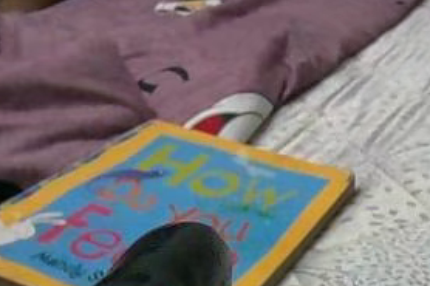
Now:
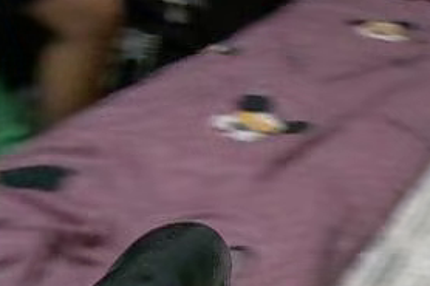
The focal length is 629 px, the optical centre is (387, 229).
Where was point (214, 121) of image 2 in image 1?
[152, 6]
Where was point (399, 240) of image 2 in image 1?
[365, 68]
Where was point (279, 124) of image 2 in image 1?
[224, 2]
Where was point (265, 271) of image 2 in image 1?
[200, 81]
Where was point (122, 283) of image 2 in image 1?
on the gripper
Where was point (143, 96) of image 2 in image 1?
[80, 0]
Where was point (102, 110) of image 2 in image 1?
[35, 14]
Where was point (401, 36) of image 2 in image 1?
out of view
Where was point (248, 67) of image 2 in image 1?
out of view
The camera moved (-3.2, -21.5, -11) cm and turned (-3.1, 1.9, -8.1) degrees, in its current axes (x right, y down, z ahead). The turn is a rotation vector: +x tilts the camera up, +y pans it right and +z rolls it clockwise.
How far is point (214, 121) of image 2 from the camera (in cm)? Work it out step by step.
Match in image 1: (152, 6)
Lens distortion: small
Corrected for the turn = (152, 6) rotated by (3.1, -1.9, 8.1) degrees = (160, -70)
Shift in y = -70 - 121 = -191 px
Pixels from centre = -70 - 229 = -299 px
Depth = (focal length * move down - pixels from centre * move ahead) / shift = (629 * (-21.5) - (-299) * (-11)) / (-191) = (-13523.5 - 3289) / (-191) = -16812.5 / (-191) = 88.0 cm
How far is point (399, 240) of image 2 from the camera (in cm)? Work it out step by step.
Match in image 1: (365, 68)
Lens distortion: small
Corrected for the turn = (365, 68) rotated by (3.1, -1.9, 8.1) degrees = (369, 28)
Shift in y = 28 - 240 = -212 px
Pixels from centre = 28 - 229 = -201 px
Depth = (focal length * move down - pixels from centre * move ahead) / shift = (629 * (-21.5) - (-201) * (-11)) / (-212) = (-13523.5 - 2211) / (-212) = -15734.5 / (-212) = 74.2 cm
